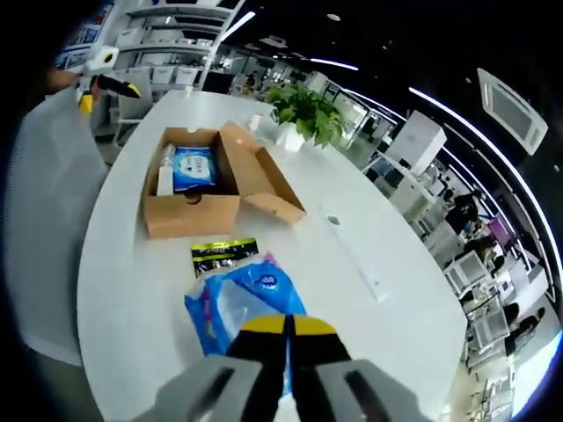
1. Quick one: depth of point (349, 238), in cm?
I'd estimate 49 cm.
2. Can you tell how far the long white strip located at (352, 255) is from the camera, in cm?
Somewhere near 45 cm.
3. what is distance of the green-and-black packet located at (223, 255) to the camera
(in cm)
That's 29 cm.
